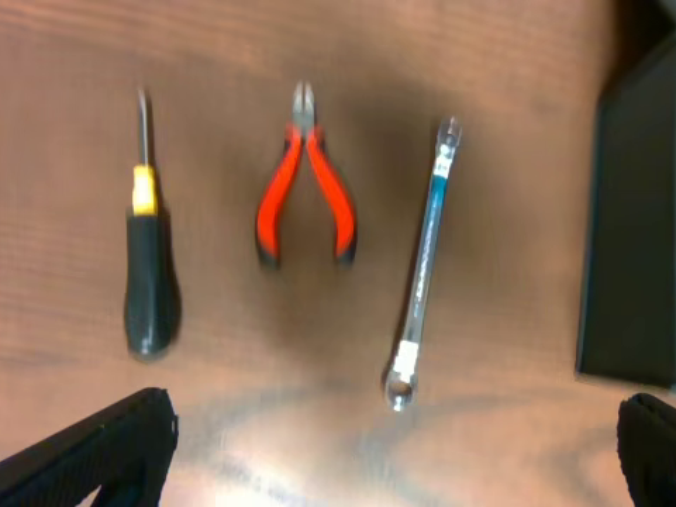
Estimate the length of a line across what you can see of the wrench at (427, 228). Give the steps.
Actual span ~ 17.4 cm
Edges: (395, 410), (447, 120)
Span in pixels = sqrt((447 - 395)**2 + (410 - 120)**2) = 295 px
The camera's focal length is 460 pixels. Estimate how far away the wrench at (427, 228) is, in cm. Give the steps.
Distance from the camera = focal length * actual span / span in pixels = 460 * 17.4 / 295 = 27.1 cm
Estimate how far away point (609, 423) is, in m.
0.264
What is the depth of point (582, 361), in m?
0.266
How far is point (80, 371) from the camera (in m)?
0.232
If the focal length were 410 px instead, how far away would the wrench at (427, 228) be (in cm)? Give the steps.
Distance from the camera = focal length * actual span / span in pixels = 410 * 17.4 / 295 = 24.2 cm
